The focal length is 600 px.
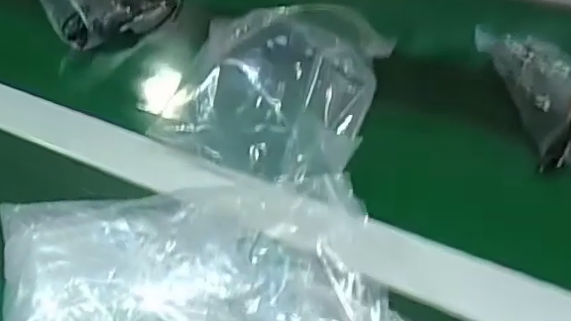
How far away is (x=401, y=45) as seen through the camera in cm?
94.5

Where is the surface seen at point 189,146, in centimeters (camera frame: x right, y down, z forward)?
(-8.0, -1.1, 49.2)

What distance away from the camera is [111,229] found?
0.34 meters

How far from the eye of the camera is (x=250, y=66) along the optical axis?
541 mm

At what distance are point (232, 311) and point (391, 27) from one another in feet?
2.14

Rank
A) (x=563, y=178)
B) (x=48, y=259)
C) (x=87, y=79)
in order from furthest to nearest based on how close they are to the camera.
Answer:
(x=87, y=79) → (x=563, y=178) → (x=48, y=259)

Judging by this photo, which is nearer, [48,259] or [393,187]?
[48,259]

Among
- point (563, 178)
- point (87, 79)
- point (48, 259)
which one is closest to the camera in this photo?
point (48, 259)

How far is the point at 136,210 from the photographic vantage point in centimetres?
37.5

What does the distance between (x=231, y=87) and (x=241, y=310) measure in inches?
9.78

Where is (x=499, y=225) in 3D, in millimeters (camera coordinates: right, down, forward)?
(194, 62, 602)

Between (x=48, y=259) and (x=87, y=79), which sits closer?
(x=48, y=259)

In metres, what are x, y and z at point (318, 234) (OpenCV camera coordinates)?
(0.020, 0.050, 0.406)

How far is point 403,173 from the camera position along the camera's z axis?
0.62m

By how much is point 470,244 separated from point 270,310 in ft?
1.07

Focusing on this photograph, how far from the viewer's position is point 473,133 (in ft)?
2.03

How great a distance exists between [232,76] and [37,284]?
0.28 m

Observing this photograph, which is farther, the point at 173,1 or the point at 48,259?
the point at 173,1

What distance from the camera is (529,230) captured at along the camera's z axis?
59.4 cm

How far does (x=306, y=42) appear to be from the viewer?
1.788 feet

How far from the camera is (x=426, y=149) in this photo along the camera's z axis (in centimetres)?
62.3

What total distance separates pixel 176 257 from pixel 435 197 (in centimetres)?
34.6

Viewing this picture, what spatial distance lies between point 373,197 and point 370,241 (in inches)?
7.70
